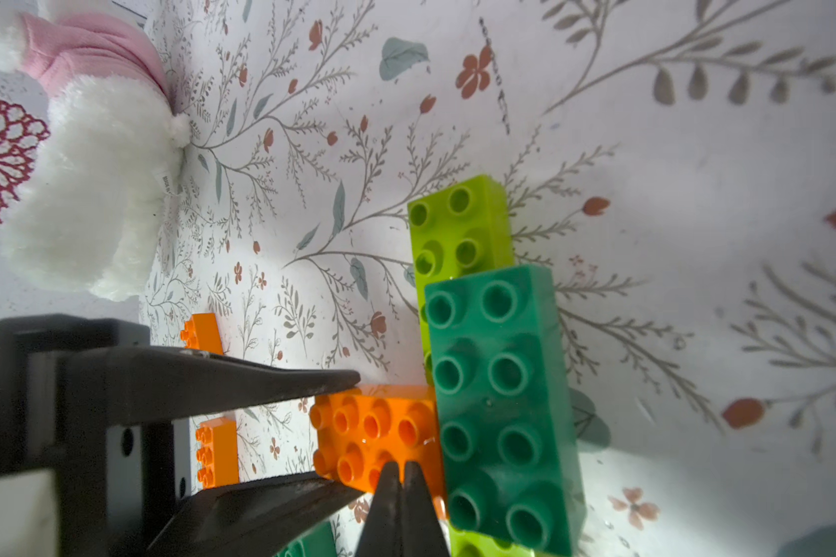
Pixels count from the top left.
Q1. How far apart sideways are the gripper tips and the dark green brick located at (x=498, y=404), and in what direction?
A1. Right: 2cm

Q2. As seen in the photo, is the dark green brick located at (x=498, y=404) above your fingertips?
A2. Yes

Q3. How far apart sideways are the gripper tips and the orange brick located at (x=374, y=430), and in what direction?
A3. Left: 1cm

